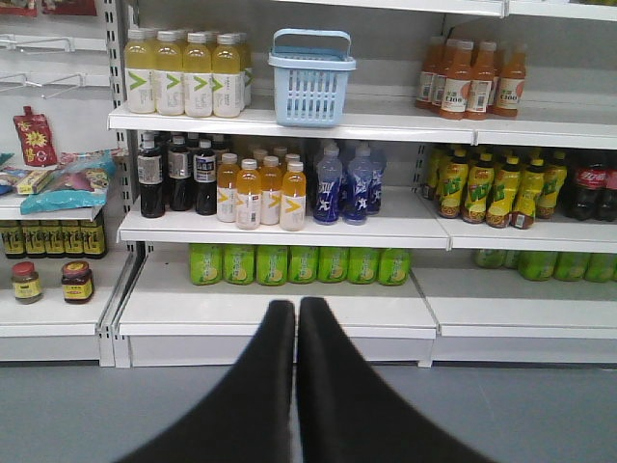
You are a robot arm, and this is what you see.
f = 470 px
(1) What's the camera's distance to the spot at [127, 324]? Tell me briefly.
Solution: Along the camera's viewing axis, the spot at [127, 324] is 1.3 m out.
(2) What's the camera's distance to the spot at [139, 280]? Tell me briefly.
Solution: Along the camera's viewing axis, the spot at [139, 280] is 1.5 m out.
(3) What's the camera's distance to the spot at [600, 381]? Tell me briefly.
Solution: Along the camera's viewing axis, the spot at [600, 381] is 1.4 m out.
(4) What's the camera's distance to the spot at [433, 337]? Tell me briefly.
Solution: Along the camera's viewing axis, the spot at [433, 337] is 1.4 m out.
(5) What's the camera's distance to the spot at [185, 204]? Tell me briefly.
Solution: Along the camera's viewing axis, the spot at [185, 204] is 1.4 m out.
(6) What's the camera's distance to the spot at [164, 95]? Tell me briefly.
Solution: Along the camera's viewing axis, the spot at [164, 95] is 1.1 m out.
